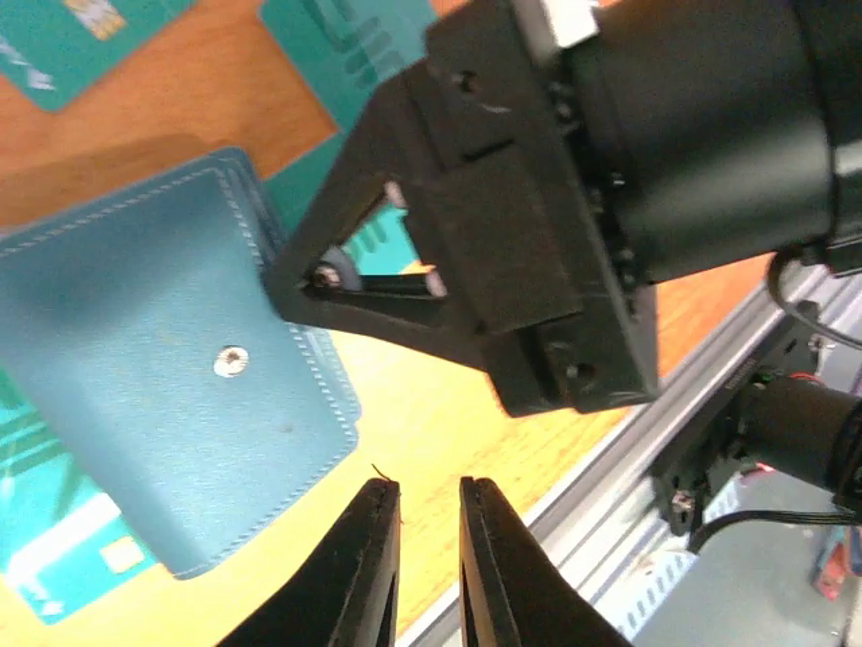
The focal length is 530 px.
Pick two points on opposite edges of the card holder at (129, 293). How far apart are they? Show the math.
Actual size ≈ 10.4 cm
Edge pixels: (97, 200), (248, 539)
Apparent size = √((248 − 97)² + (539 − 200)²) = 371 px
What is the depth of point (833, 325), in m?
0.440
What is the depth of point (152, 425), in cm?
13.8
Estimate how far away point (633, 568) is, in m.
0.333
